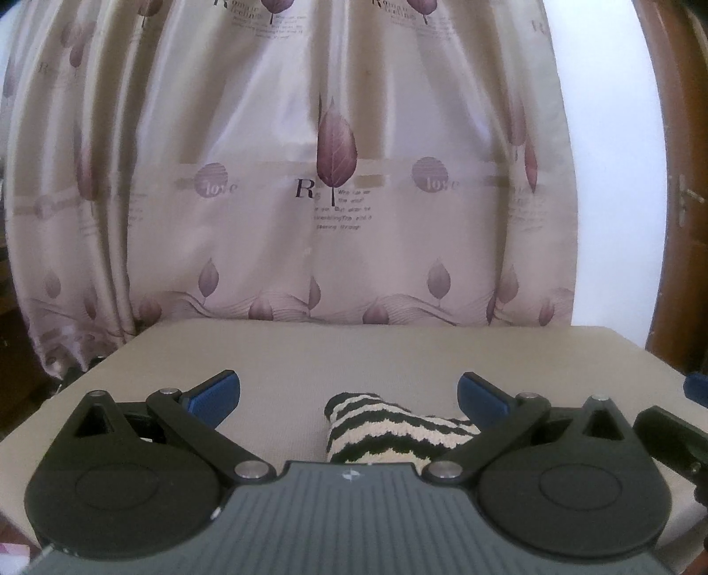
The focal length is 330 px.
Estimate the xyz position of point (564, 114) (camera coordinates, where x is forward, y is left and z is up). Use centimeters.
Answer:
(58.4, -51.1, 42.6)

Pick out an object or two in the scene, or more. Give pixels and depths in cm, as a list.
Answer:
- striped sock (381, 425): 25.0 cm

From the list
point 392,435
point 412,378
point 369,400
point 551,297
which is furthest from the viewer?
point 551,297

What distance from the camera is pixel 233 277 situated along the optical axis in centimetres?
66.7

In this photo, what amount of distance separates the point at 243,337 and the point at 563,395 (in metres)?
0.59

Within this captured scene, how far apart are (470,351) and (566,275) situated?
35.5 centimetres

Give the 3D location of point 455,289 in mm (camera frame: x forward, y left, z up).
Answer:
(701, -224, 2)

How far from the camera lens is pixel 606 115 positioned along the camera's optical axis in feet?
1.93

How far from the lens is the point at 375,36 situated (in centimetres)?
51.2

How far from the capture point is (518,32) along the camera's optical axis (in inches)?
19.94

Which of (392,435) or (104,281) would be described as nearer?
(392,435)

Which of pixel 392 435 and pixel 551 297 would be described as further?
pixel 551 297

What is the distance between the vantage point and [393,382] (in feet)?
1.58

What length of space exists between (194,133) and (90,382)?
0.51m

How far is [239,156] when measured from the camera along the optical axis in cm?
59.9

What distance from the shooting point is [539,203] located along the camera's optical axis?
2.022 ft

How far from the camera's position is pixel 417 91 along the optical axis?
0.56 meters

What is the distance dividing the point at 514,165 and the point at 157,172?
726mm
